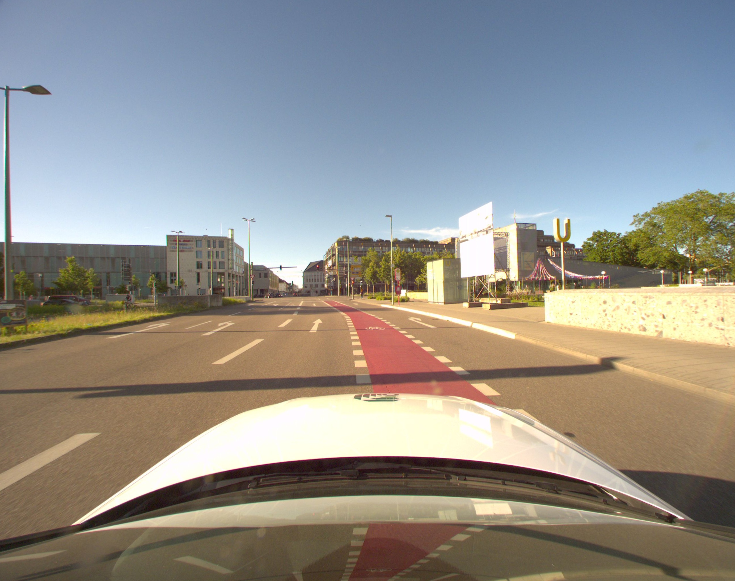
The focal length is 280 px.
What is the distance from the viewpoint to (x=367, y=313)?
1794 centimetres

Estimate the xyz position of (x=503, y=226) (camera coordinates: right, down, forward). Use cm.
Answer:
(2647, -1238, 5560)

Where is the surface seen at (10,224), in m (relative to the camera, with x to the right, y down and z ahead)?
(-12.52, -2.18, 9.49)

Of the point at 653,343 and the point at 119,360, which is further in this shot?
the point at 653,343

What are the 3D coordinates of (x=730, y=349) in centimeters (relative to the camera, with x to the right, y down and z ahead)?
(791, 133, 608)

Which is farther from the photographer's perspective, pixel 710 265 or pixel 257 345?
pixel 710 265

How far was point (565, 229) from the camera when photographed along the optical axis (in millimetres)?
12116

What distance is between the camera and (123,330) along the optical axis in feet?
34.7

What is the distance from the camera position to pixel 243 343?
26.6 feet

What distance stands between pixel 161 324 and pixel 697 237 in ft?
320

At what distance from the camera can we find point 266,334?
9.68 m

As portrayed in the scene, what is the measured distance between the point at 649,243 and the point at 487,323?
8503cm

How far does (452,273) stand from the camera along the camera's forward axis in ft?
83.3

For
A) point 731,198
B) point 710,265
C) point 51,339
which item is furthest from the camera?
point 710,265

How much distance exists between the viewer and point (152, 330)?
10.5 metres

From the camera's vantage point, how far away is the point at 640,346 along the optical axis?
641cm

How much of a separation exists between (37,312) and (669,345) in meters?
38.2

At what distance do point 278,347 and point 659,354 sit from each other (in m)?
8.57

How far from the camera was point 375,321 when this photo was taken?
13517 millimetres

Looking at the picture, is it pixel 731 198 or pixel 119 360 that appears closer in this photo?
pixel 119 360

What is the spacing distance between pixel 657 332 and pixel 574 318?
2.48 meters

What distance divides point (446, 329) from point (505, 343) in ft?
9.97

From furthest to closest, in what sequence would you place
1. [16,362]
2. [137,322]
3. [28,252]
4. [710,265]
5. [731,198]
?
[28,252]
[710,265]
[731,198]
[137,322]
[16,362]
